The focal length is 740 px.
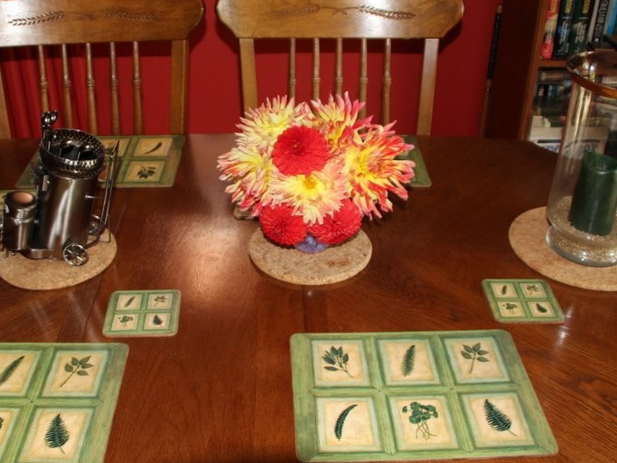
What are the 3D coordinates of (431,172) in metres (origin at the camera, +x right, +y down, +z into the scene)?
(0.24, -0.12, 1.47)

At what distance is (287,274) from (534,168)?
619 millimetres

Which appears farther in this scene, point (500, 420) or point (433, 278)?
point (433, 278)

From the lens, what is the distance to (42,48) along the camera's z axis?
1637mm

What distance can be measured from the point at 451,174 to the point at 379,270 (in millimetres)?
373

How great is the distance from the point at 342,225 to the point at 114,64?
82cm

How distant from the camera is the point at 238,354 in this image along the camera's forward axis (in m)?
1.01

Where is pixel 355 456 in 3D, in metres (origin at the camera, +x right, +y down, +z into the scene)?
(0.05, 0.26, 0.87)

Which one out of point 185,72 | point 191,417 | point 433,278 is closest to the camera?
point 191,417

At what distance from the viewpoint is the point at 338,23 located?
1.63 metres

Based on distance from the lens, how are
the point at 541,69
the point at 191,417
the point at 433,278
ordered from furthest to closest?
the point at 541,69, the point at 433,278, the point at 191,417

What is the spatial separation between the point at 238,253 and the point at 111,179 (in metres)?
0.25

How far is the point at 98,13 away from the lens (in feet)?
5.30

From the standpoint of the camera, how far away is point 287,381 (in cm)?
97

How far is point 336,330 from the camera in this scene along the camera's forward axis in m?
1.06

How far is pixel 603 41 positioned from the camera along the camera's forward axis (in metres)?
2.37

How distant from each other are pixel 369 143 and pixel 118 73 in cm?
177

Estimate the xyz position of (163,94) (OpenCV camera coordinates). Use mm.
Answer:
(-507, -480, 2561)

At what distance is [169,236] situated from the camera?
1268 mm

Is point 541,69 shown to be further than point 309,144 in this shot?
Yes

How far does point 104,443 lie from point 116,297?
0.93 feet

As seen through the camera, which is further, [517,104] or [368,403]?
[517,104]

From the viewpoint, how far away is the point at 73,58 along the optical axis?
2465mm
